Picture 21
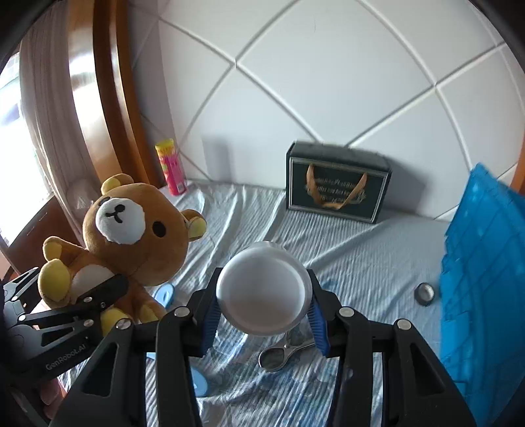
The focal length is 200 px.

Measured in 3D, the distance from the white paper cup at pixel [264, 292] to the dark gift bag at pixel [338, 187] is 45.8 centimetres.
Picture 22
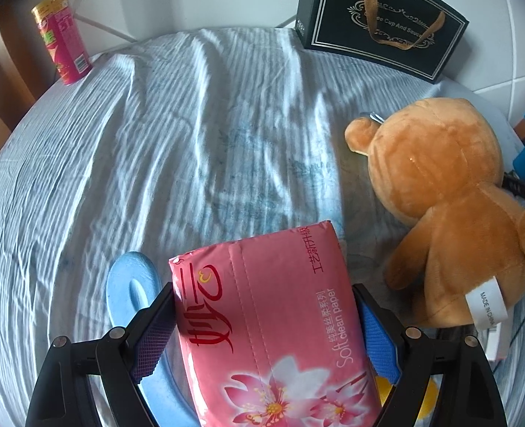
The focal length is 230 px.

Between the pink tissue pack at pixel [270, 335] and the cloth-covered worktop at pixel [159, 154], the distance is 17.6 centimetres.
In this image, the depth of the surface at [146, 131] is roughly 20.0 centimetres.
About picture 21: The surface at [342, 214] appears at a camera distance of 54.0 centimetres.
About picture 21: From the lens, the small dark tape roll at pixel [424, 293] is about 32.5 centimetres away.
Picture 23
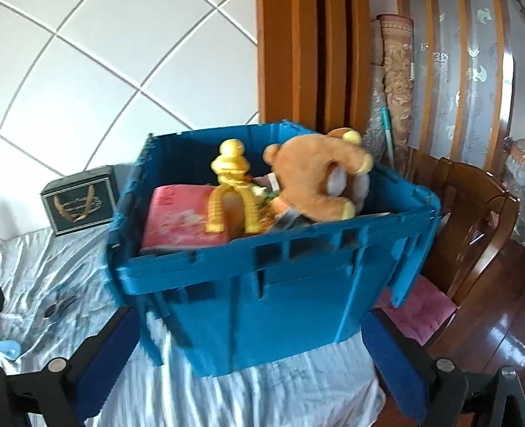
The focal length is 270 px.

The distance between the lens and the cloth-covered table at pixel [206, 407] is 33.4 centimetres.
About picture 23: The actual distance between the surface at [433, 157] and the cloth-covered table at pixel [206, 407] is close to 154.5 centimetres.
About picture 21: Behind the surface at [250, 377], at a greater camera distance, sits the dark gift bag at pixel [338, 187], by 22.2 centimetres.
